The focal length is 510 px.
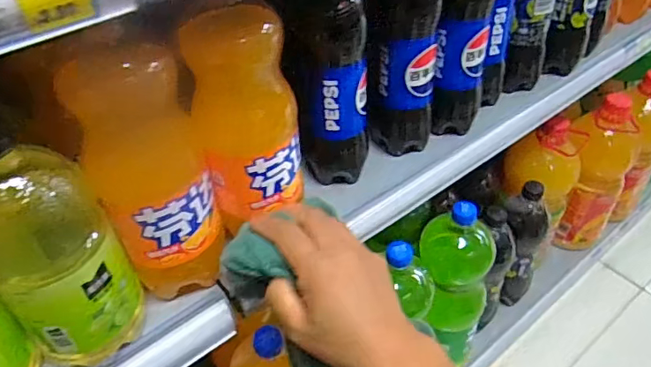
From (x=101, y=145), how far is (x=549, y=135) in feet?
2.190

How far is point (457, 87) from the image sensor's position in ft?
1.820

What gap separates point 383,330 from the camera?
347 mm

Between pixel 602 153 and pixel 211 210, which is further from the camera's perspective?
pixel 602 153

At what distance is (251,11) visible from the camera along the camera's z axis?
0.338m

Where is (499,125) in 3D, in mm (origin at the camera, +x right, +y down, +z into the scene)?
(208, -69, 612)

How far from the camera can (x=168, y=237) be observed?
0.372m

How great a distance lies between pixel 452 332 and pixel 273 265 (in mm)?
432

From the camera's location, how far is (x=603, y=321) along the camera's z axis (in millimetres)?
1055

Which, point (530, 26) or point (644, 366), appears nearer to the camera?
point (530, 26)

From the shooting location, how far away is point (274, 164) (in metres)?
0.394

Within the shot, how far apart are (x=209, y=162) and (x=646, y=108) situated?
2.692 ft

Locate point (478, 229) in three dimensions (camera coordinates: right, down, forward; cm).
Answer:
(19.5, 5.9, 65.8)

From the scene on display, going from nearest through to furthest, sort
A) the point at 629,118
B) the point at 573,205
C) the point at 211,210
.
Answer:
the point at 211,210, the point at 629,118, the point at 573,205

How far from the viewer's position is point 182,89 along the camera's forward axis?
36.2 centimetres

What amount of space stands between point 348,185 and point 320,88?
0.118 meters

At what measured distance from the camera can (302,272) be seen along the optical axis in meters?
0.355

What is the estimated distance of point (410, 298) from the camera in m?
0.603

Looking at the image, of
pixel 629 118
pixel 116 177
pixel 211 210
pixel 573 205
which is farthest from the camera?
pixel 573 205

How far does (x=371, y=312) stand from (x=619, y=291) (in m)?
0.917

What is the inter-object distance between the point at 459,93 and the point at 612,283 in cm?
72.8

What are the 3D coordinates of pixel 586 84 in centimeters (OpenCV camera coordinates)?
(35.5, -13.5, 69.7)

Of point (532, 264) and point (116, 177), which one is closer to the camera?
point (116, 177)
